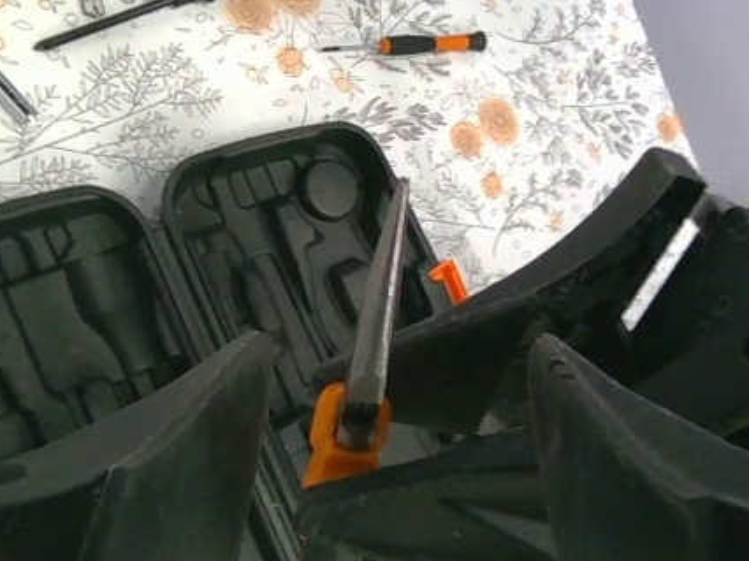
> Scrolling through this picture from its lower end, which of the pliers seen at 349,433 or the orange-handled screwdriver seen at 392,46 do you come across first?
The pliers.
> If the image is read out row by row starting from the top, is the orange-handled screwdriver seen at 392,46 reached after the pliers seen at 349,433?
No.
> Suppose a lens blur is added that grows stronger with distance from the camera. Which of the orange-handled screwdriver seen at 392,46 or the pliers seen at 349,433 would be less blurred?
The pliers.
